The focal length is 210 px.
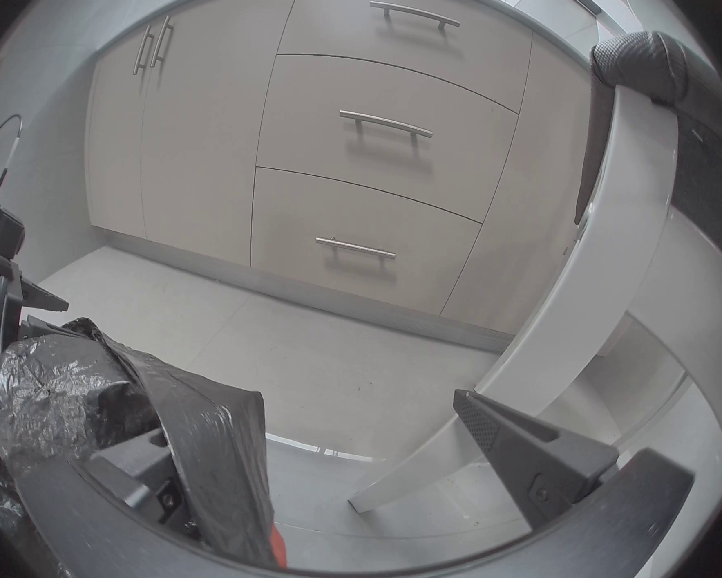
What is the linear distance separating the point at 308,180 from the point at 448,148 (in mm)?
256

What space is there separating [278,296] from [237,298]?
11.6 cm

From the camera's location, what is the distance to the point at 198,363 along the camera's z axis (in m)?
0.324

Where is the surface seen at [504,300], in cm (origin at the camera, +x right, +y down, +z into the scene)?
(34.1, 2.7, 45.0)

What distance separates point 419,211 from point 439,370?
1.213ft

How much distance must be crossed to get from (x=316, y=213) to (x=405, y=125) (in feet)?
0.732

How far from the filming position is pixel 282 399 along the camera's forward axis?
32.8 cm

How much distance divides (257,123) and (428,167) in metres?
0.326

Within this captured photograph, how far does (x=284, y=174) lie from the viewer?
0.353 meters

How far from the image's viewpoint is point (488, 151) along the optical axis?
1.003 ft

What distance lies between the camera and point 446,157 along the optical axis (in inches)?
12.66

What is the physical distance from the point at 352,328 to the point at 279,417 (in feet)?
0.949

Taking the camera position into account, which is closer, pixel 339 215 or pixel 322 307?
pixel 339 215

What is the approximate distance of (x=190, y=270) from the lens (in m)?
0.544

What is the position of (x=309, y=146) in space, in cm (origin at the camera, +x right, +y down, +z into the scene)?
(-8.8, -25.4, 32.7)

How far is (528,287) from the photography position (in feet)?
1.403

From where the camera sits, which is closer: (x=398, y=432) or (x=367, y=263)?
(x=398, y=432)

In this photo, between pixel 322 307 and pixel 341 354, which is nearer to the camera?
pixel 341 354

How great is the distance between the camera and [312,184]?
362 mm

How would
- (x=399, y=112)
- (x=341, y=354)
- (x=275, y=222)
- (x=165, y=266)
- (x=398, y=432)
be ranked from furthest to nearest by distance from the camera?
(x=165, y=266) → (x=341, y=354) → (x=275, y=222) → (x=398, y=432) → (x=399, y=112)

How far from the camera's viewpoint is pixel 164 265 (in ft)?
1.757

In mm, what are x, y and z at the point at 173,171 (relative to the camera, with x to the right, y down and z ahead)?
(-432, -276, 342)

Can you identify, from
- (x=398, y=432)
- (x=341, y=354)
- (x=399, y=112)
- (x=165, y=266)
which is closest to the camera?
(x=399, y=112)
